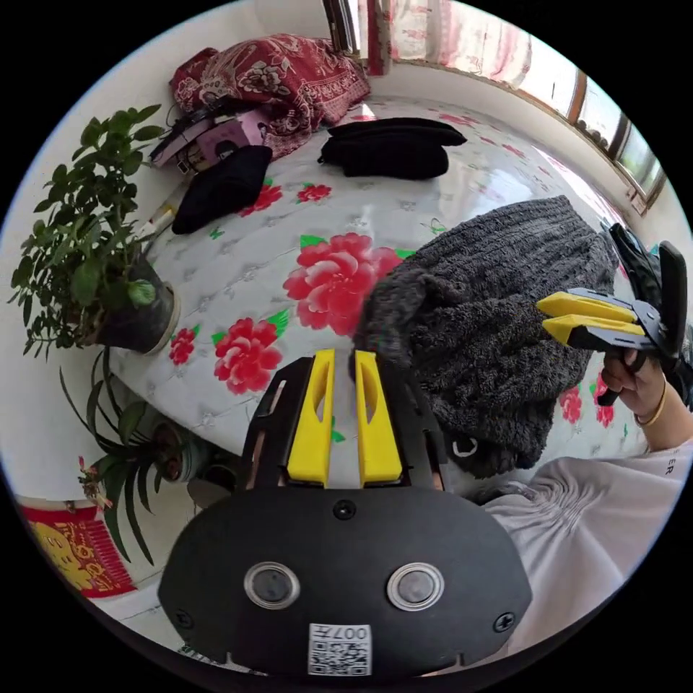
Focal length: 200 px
From where the picture was taken, the surface at column 342, row 418 is about 0.255 meters away.
In the real scene, the surface at column 342, row 418 and the surface at column 380, row 430 are separated by 0.189 meters, point to point.
For the surface at column 349, row 409 versus the surface at column 397, row 224, the deeper object is the surface at column 397, row 224.
Between the surface at column 380, row 430 and the surface at column 396, row 188, the lens is nearest to the surface at column 380, row 430.
Measured from the camera, the surface at column 412, row 190 is 0.360 meters away.
